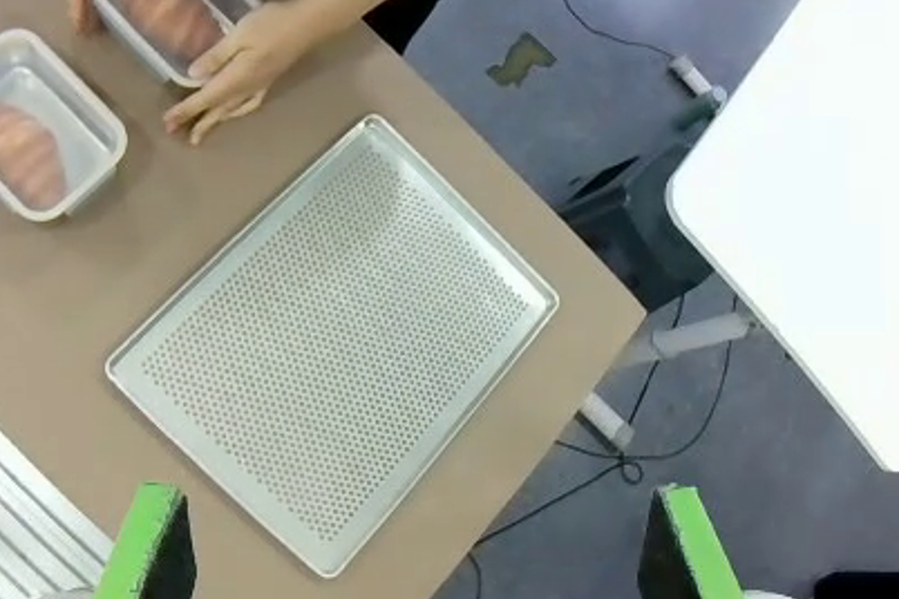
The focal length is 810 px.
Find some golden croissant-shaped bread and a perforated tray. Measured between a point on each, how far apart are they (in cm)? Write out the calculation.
Golden croissant-shaped bread: at (175, 18), depth ≈ 80.1 cm
Perforated tray: at (318, 360), depth ≈ 81.7 cm
Offset in the image plane ≈ 39.0 cm
Depth offset = 81.7 − 80.1 = 1.6 cm
Straight-line distance = √(offset in the image plane² + depth offset²) = √(39.0² + 1.6²) = 39.0 cm
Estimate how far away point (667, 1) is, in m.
2.290
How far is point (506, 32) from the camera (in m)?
2.064
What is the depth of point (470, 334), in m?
0.879
